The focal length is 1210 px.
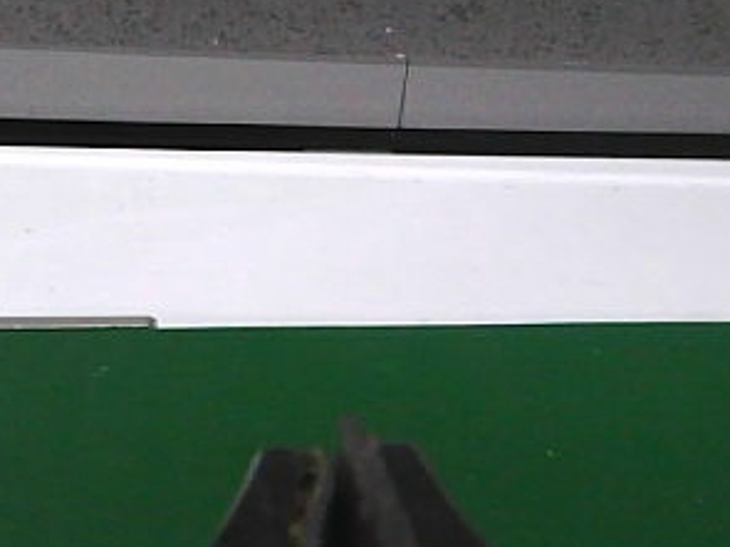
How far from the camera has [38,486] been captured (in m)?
0.35

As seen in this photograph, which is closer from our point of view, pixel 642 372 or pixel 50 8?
pixel 642 372

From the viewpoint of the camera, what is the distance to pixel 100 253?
0.53 meters

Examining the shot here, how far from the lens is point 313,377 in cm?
39.1

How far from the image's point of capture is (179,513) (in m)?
0.35

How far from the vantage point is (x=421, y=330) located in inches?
16.18

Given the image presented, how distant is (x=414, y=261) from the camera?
538mm

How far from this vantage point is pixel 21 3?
525 mm

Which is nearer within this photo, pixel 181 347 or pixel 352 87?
pixel 181 347

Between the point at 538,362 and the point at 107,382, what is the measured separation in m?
0.14

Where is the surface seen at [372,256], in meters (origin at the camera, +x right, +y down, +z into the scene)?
(0.003, -0.008, 0.539)

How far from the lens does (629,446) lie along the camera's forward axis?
1.251 feet

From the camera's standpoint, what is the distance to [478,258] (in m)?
0.54

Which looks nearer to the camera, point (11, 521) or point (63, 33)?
point (11, 521)

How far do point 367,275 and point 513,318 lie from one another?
0.215 feet

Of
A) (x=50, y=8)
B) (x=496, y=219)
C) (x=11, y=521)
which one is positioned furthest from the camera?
(x=496, y=219)

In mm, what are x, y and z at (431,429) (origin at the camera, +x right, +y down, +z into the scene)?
(21, 49, 380)

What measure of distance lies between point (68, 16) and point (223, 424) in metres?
0.24

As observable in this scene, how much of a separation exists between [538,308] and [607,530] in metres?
0.18

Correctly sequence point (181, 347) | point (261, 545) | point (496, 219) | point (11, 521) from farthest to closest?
1. point (496, 219)
2. point (181, 347)
3. point (11, 521)
4. point (261, 545)

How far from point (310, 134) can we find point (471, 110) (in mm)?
80

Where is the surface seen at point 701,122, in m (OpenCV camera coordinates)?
(0.167, -0.075, 0.607)

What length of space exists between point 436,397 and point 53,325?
12.8cm
